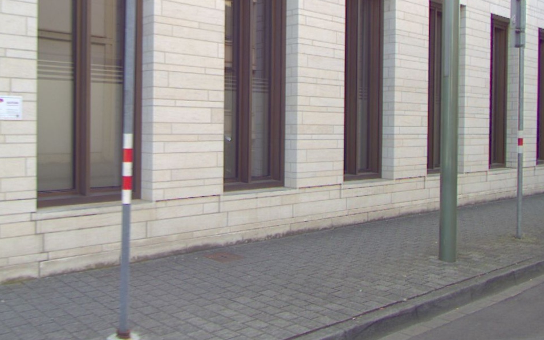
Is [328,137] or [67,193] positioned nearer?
[67,193]

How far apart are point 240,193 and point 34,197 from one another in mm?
2653

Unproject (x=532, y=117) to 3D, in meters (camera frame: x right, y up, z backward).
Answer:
(6.24, 1.26, -14.94)

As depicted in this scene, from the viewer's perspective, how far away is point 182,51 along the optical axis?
6216 mm

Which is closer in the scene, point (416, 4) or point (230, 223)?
point (230, 223)

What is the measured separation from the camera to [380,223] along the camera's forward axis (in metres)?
8.72

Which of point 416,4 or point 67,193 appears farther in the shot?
point 416,4

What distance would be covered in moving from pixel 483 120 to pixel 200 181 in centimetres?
753

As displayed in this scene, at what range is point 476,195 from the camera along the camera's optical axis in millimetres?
11934

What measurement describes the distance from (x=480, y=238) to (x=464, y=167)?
359cm

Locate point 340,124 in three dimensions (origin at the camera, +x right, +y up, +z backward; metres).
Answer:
(1.02, 0.69, -8.95)

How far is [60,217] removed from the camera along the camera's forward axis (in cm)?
521

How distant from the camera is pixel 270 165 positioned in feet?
26.2

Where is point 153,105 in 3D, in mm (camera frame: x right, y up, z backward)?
(-1291, 669, -5992)

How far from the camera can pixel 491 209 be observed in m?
10.8

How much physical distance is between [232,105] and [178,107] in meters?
1.31

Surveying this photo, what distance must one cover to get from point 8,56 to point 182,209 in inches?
101

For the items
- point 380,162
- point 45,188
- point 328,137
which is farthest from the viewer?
point 380,162

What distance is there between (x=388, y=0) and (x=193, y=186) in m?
4.93

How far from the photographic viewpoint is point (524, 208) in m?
11.0

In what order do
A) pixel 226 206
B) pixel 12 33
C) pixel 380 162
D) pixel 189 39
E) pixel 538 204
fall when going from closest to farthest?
pixel 12 33 → pixel 189 39 → pixel 226 206 → pixel 380 162 → pixel 538 204

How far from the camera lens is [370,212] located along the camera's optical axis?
30.3ft

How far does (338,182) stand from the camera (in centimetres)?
862
